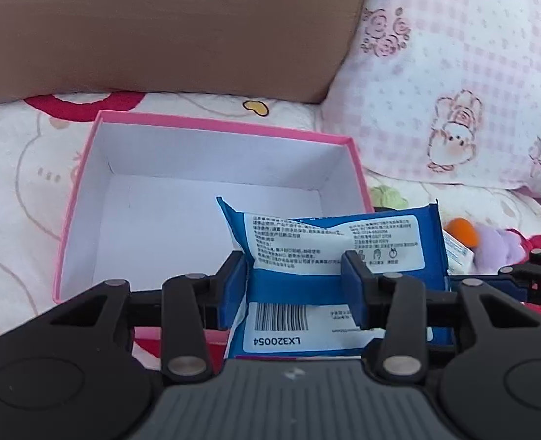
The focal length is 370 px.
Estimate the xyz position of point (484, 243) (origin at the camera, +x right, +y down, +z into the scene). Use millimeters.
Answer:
(308, 42, 467)

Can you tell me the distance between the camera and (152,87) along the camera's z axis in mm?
482

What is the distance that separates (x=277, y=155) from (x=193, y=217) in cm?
12.1

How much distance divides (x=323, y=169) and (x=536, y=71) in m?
0.42

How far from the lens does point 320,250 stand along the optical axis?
0.15 meters

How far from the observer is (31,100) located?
43.9 centimetres

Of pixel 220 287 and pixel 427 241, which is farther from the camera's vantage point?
pixel 427 241

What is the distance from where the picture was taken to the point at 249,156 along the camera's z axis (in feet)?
1.35

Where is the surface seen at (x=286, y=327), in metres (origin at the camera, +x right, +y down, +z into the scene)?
(0.006, 0.046, 0.152)

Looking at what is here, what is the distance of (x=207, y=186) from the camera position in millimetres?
445

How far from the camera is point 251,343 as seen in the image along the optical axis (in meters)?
0.15

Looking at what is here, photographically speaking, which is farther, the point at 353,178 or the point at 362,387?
the point at 353,178

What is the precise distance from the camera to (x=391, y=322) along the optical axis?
0.08 m

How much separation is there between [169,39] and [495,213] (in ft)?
1.88

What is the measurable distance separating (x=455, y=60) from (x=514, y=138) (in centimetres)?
18.8

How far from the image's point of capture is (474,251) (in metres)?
0.47

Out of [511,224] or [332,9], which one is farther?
[511,224]

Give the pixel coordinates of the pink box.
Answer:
(210, 210)
